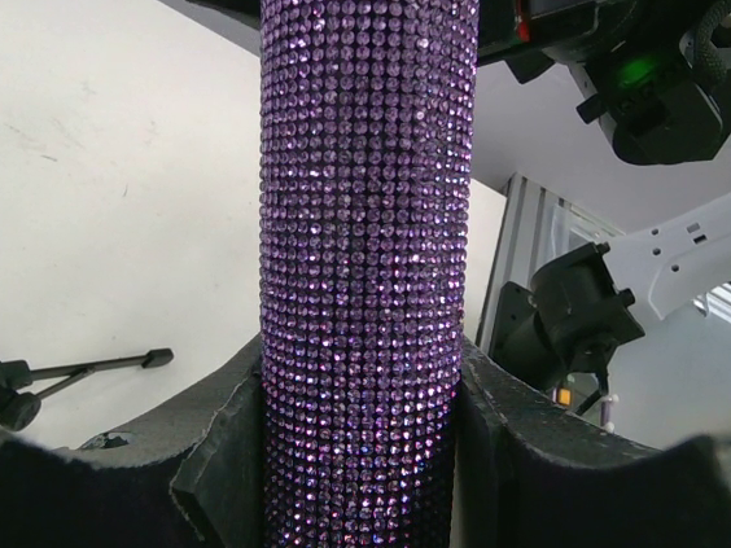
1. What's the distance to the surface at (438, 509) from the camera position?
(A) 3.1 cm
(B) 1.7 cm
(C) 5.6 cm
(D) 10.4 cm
D
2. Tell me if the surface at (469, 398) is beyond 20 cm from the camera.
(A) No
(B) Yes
A
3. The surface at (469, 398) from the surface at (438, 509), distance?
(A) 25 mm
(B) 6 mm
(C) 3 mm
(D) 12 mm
A
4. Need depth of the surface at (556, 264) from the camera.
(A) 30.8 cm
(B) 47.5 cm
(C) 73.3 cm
B
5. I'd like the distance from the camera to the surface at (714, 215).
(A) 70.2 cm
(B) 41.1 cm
B
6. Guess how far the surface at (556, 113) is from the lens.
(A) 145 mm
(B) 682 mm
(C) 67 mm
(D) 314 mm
B
